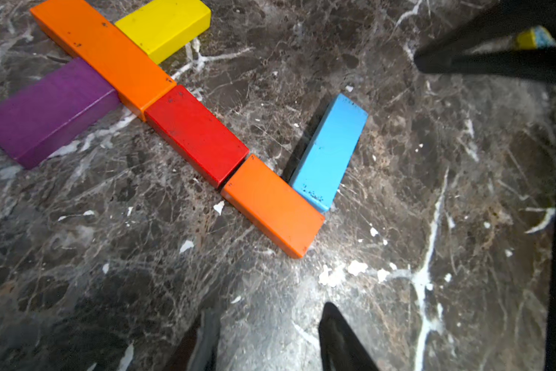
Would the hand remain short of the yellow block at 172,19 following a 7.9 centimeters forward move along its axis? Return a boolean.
true
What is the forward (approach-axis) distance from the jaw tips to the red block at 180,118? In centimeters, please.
8.8 centimeters
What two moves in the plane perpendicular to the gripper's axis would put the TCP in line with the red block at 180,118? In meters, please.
0.051 meters to the left; 0.046 meters up
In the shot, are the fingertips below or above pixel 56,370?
above
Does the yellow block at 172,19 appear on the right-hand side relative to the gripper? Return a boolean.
false
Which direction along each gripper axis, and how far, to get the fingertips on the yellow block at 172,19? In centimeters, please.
6.4 centimeters to the left; 9.8 centimeters up; 13.7 centimeters forward
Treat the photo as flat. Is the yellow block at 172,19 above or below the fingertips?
above
